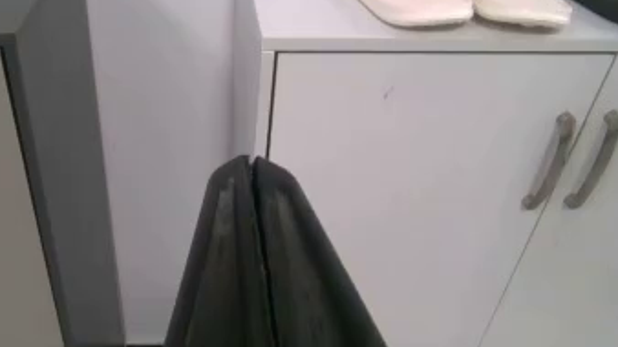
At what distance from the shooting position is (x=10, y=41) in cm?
28.8

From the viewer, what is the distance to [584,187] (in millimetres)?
387

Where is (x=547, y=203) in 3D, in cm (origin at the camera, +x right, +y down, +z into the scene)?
(14.6, 2.0, 40.3)

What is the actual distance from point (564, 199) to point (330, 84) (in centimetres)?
17.6

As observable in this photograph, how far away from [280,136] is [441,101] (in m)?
0.089

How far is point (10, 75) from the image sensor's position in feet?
0.974

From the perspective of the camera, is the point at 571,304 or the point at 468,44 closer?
the point at 468,44

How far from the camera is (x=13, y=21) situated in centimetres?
29.8

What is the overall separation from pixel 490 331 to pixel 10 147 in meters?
0.374

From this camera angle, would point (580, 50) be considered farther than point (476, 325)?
No

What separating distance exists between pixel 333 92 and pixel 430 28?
0.192 feet

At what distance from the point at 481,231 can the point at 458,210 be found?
27 millimetres

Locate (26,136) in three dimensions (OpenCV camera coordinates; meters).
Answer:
(-0.161, -0.022, 0.320)

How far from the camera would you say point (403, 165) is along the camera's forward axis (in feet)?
1.209

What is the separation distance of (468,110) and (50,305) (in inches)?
12.06

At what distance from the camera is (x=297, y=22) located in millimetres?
324

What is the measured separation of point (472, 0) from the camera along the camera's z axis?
1.116 ft

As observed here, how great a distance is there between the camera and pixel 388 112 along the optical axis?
343 mm

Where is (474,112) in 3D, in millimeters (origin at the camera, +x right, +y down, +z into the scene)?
(89, -33, 352)

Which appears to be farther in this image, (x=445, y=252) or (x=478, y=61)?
(x=445, y=252)

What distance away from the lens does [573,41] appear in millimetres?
335
